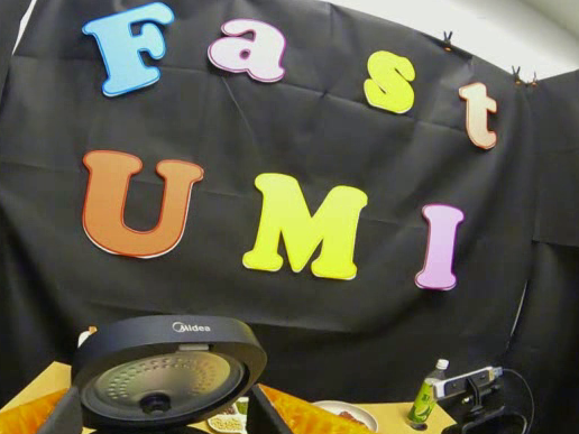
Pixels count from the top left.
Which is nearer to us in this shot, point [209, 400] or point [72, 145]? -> point [209, 400]
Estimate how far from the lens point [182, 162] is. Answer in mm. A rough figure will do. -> 866
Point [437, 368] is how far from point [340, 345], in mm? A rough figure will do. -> 309
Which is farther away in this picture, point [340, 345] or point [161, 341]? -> point [340, 345]
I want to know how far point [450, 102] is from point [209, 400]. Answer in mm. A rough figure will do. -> 1150
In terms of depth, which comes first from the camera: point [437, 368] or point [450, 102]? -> point [437, 368]
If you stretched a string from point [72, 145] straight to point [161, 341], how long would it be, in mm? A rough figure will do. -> 740
